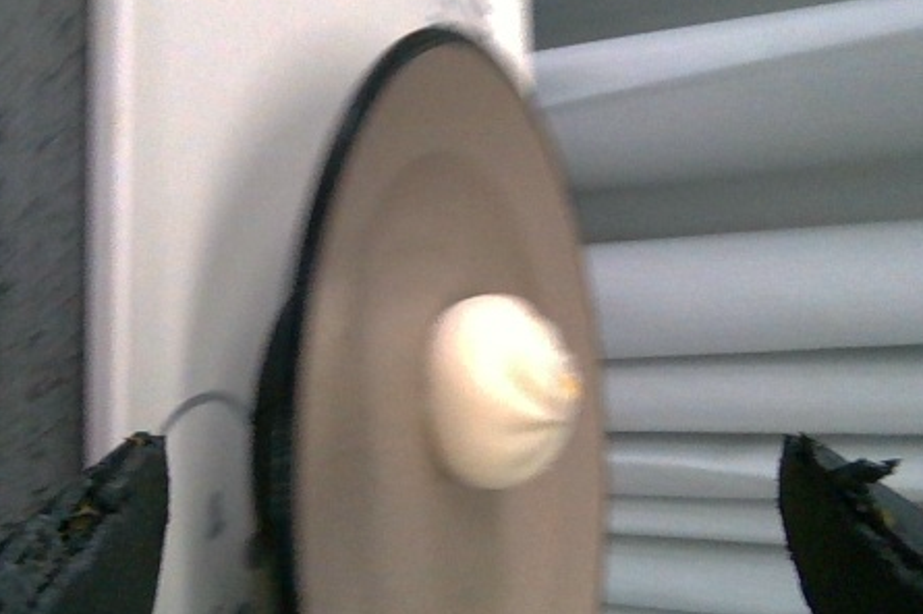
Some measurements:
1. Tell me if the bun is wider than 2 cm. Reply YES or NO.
YES
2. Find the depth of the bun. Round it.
Around 23 cm
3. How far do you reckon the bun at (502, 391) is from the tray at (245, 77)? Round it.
Around 11 cm
